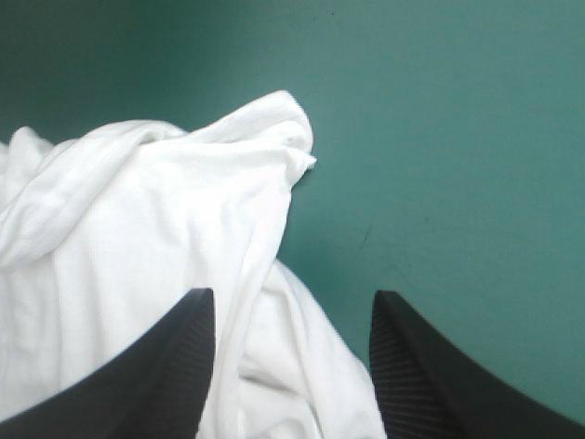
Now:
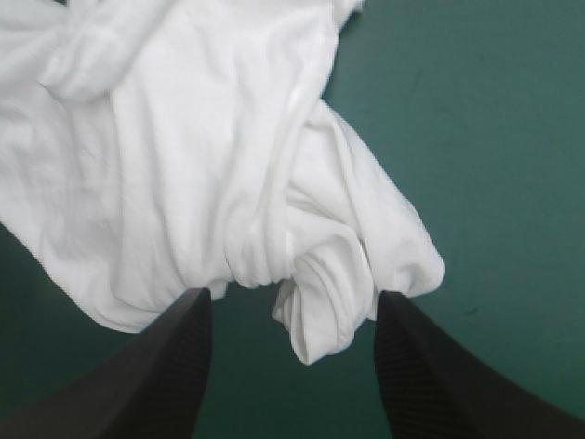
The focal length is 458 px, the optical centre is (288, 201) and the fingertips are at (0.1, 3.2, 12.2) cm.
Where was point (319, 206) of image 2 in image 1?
[272, 379]
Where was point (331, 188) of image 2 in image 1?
[284, 358]
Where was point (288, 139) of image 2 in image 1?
[242, 309]
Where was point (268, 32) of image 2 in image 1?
[222, 194]
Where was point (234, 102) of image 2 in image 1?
[186, 268]
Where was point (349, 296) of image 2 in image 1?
out of view
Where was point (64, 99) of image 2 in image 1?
[1, 267]
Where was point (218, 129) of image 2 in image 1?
[168, 297]
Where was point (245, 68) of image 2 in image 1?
[198, 232]
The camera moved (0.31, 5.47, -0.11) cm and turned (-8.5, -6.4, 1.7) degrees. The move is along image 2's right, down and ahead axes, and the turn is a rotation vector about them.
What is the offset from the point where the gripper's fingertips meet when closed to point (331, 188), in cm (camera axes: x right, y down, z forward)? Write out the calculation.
Match in image 1: (284, 358)
Lens distortion: small
Corrected for the turn = (284, 358) rotated by (8.5, 6.4, -1.7) degrees = (338, 285)
Parallax in y = 285 − 188 = 97 px
Pixels from centre = 285 − 201 = 84 px
Depth = (focal length × move down − pixels from centre × move ahead) ÷ parallax = (458 × 5.47 − 84 × (-0.11)) ÷ 97 = (2505.26 − (-9.24)) ÷ 97 = 2514.5 ÷ 97 = 25.9 cm
Right of the camera = (x − centre x) × depth ÷ focal length = (331 − 288) × 25.9 ÷ 458 = 2.4 cm
Down from the camera = (y − centre y) × depth ÷ focal length = (188 − 201) × 25.9 ÷ 458 = -0.7 cm
Offset = (right, down, depth) − fingertips = (2.4, -0.7, 25.9) − (0.1, 3.2, 12.2) = (2.3, -3.9, 13.7) cm
Between the fingers? no
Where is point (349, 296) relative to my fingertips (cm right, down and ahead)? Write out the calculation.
Match in image 1: out of view, so can't triangulate
Depth by eye ≈ 26.0 cm
Right of the camera = (x − centre x) × depth ÷ focal length = (349 − 288) × 26.0 ÷ 458 = 3.5 cm
Down from the camera = (y − centre y) × depth ÷ focal length = (296 − 201) × 26.0 ÷ 458 = 5.4 cm
Offset = (right, down, depth) − fingertips = (3.5, 5.4, 26.0) − (0.1, 3.2, 12.2) = (3.4, 2.2, 13.8) cm
Between the fingers? no
